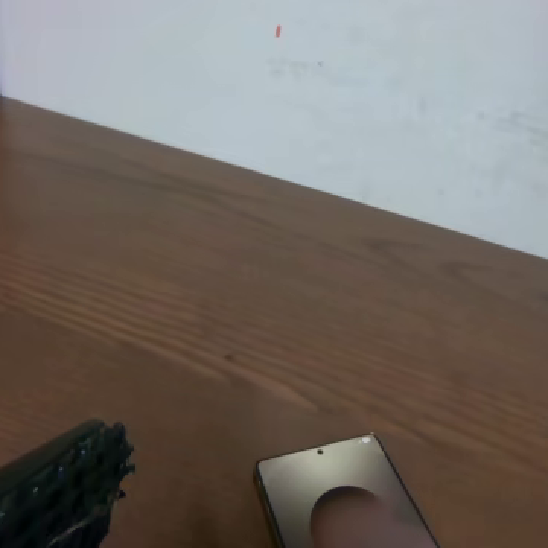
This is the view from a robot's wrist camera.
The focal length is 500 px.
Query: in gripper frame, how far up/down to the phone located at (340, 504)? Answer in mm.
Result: Down 153 mm.
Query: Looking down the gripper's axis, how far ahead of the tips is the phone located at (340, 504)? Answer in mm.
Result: Roughly 111 mm.
